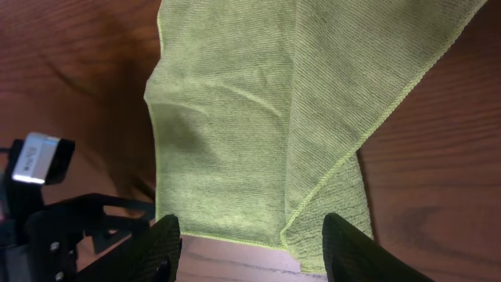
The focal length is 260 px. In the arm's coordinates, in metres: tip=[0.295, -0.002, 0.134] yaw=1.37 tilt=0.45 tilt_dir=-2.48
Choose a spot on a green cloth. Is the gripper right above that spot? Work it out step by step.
Green cloth: pixel (284, 75)
Where the gripper would land: (299, 164)
Offset right in the image ~ -0.019 m
Offset up in the image ~ 0.072 m
Image right, in the arm's axes = (cos(yaw), sin(yaw)) = (cos(1.37), sin(1.37)) = (0.199, 0.980)
Image up, in the arm's axes = (-sin(yaw), cos(yaw)) = (-0.980, 0.199)
Move = offset right * image right + offset up * image up = -0.019 * (0.199, 0.980) + 0.072 * (-0.980, 0.199) = (-0.074, -0.004) m
New position = tip + move = (0.295, -0.002) + (-0.074, -0.004) = (0.221, -0.006) m
Distance to move = sqrt((-0.074)**2 + (-0.004)**2) = 0.074 m
Lined up (within 0.02 m)? 0.074 >= 0.02, so no
